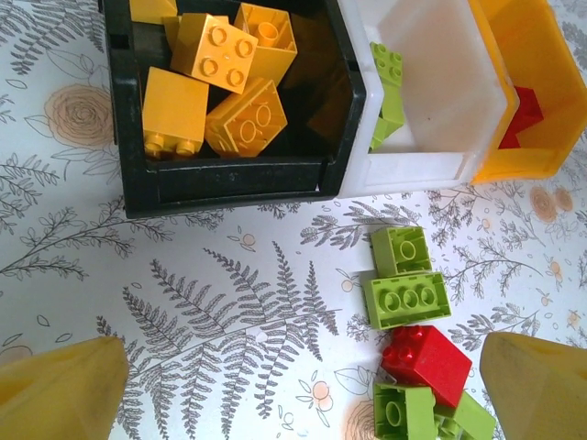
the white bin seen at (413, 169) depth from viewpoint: 24 centimetres
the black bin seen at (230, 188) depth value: 19 centimetres
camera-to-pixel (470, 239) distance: 30 centimetres
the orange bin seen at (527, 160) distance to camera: 30 centimetres
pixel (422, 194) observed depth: 29 centimetres
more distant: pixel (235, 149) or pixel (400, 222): pixel (400, 222)
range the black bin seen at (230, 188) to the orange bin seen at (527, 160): 26 centimetres
